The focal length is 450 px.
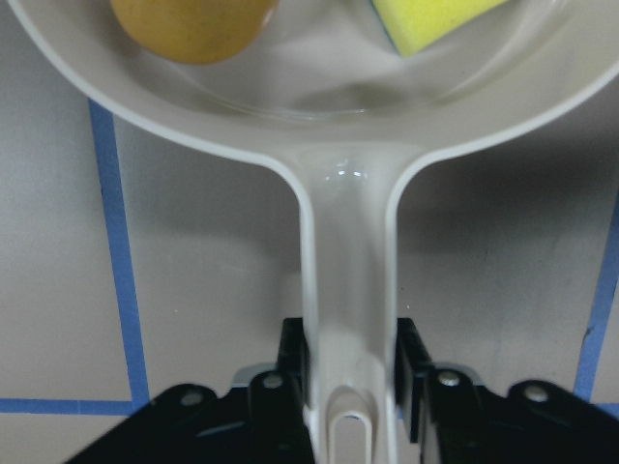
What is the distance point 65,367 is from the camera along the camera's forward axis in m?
0.23

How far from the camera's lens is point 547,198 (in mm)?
207

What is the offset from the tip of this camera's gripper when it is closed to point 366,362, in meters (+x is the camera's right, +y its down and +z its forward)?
(0.006, 0.008, 0.001)

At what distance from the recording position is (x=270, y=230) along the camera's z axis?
8.35 inches

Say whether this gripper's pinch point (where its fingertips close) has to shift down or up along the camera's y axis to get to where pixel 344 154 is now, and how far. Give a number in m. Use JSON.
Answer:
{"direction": "up", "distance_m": 0.065}

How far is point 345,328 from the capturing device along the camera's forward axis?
0.16 metres

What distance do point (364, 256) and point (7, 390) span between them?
214mm

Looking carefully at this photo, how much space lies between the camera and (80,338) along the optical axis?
9.06 inches

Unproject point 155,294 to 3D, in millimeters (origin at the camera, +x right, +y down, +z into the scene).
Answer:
(-80, 31, 222)

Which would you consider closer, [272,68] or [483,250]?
[272,68]

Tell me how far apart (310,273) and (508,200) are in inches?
4.36

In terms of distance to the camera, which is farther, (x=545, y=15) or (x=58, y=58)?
(x=545, y=15)

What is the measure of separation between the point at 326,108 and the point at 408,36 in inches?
1.66

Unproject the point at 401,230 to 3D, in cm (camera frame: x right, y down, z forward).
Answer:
(4.0, 0.0, 21.2)

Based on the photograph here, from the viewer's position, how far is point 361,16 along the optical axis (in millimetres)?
178

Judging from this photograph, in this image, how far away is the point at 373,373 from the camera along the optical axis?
159mm

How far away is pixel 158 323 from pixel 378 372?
12.3 centimetres

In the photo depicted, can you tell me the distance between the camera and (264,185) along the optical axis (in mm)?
205

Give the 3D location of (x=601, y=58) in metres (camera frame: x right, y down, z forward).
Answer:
(0.085, -0.052, 0.135)

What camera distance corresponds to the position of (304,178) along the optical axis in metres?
0.14

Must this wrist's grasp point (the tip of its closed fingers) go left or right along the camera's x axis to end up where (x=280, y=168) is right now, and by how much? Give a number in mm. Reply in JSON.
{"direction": "left", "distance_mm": 22}

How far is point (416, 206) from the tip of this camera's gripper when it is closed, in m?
0.08

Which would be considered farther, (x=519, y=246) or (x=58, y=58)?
(x=519, y=246)

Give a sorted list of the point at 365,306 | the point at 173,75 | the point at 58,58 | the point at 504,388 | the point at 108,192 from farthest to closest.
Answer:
the point at 504,388 → the point at 108,192 → the point at 173,75 → the point at 365,306 → the point at 58,58

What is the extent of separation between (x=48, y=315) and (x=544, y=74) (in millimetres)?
243

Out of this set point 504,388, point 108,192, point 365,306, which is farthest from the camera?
point 504,388

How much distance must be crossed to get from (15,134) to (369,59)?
0.16 metres
